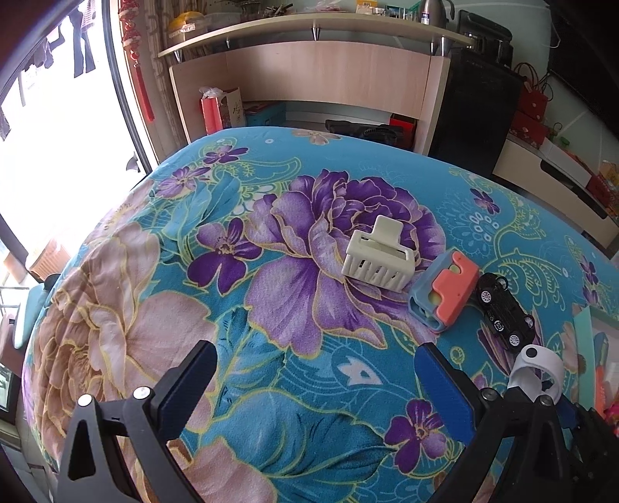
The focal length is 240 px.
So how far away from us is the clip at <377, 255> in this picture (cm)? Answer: 15.9 cm.
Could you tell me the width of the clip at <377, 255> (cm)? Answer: 5.0 cm.
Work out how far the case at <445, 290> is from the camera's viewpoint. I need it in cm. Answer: 15.5 cm.
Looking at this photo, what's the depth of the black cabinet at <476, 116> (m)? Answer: 0.723 m.
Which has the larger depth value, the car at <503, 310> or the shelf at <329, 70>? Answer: The shelf.
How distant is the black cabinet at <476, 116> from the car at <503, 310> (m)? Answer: 1.122 m.
